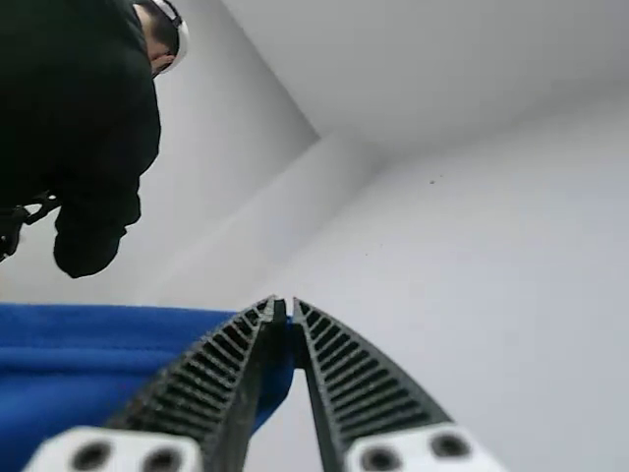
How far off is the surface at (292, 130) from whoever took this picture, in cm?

In this image, the depth of the surface at (292, 130) is roughly 138.9 cm.

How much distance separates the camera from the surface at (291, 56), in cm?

Relative to the camera, the surface at (291, 56) sits at a depth of 114.6 cm.

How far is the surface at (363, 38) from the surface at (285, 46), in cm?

Taking depth into account, the surface at (363, 38) and the surface at (285, 46) are 30.4 cm apart.

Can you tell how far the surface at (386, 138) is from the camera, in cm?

From where the picture was taken, the surface at (386, 138) is about 106.2 cm away.

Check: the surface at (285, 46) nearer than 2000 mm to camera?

yes

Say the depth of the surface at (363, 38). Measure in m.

Relative to the camera, the surface at (363, 38) sits at a depth of 0.900 m.

